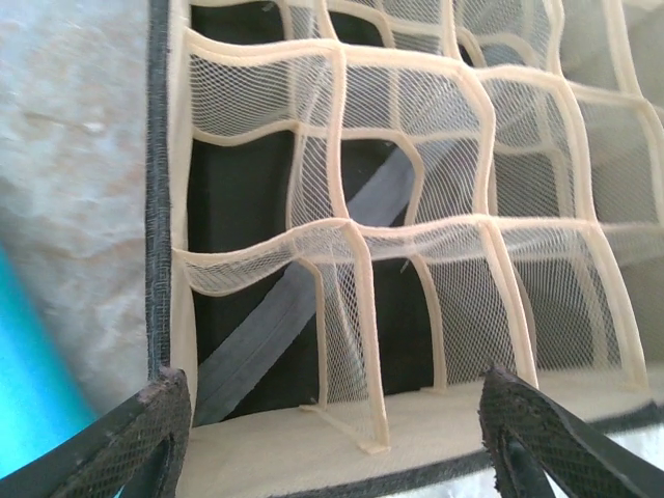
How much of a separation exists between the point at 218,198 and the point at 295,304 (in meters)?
0.071

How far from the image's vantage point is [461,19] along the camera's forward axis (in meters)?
0.277

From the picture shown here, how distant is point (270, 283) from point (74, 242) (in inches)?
3.76

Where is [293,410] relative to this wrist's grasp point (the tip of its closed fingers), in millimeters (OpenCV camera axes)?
(-21, 48, 112)

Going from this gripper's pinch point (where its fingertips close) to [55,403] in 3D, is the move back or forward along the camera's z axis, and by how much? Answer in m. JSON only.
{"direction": "forward", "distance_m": 0.052}

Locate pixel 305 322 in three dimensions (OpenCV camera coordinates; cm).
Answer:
(-1.4, 3.8, 21.9)

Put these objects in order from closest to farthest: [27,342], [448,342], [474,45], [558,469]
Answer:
[558,469] < [27,342] < [448,342] < [474,45]

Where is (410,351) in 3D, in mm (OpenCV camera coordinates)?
(47, 59, 238)

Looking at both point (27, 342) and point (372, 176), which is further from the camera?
point (372, 176)

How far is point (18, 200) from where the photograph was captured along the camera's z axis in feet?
0.611

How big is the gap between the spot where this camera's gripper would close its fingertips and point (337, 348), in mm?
118

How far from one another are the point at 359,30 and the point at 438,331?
19.8 centimetres

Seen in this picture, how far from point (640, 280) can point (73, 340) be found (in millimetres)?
335

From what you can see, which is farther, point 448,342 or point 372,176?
point 372,176

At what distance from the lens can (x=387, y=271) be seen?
243 mm

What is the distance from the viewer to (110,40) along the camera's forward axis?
0.218 m

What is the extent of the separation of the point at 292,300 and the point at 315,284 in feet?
0.051

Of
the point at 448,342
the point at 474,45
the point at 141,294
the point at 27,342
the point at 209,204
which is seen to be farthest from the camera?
the point at 474,45

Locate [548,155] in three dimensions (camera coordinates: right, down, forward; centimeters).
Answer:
(14.2, -6.3, 26.4)

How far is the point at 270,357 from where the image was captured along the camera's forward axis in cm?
21.0

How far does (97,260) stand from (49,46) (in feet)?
0.380

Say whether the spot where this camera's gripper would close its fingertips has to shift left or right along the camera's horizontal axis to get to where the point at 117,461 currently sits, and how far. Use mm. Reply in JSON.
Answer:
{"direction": "left", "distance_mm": 36}

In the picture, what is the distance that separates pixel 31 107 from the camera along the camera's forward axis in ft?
0.647

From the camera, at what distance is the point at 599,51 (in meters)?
0.263

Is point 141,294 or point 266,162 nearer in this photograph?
point 141,294

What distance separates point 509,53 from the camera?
11.16 inches

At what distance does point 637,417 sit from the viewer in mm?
156
